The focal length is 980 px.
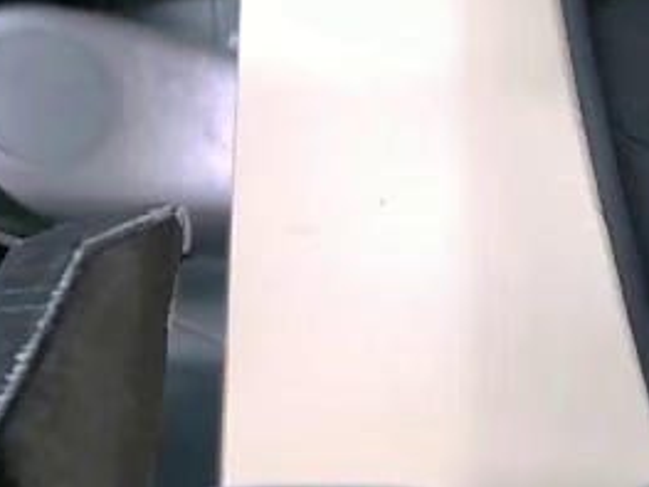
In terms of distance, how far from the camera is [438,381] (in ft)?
0.567

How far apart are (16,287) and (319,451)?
109 mm

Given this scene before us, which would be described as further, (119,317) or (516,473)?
(516,473)

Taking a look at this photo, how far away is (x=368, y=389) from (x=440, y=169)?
4.3cm

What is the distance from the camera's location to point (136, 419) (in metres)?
0.084

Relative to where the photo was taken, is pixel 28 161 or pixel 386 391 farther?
pixel 28 161

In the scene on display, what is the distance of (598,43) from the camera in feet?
0.502

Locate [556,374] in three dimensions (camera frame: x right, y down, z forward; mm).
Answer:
(40, 22, 165)

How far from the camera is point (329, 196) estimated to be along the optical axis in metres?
0.191

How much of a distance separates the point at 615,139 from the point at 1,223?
30.1cm

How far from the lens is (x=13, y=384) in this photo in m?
0.067

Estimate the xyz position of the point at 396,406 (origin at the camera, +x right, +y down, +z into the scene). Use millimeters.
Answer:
(13, 29, 175)

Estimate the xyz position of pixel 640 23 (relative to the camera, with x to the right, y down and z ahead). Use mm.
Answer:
(51, -35, 152)

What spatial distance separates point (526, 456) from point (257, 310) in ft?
0.190

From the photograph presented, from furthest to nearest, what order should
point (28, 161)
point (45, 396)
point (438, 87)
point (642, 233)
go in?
point (28, 161) → point (438, 87) → point (642, 233) → point (45, 396)

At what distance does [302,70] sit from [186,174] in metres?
0.223

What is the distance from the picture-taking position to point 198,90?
427 mm

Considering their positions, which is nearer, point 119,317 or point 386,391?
point 119,317

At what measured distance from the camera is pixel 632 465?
0.157m

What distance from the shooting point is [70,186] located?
1.287ft

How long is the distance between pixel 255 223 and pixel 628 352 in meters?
0.075

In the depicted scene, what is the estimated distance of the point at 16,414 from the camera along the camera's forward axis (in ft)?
0.215

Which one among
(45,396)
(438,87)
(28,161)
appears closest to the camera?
(45,396)
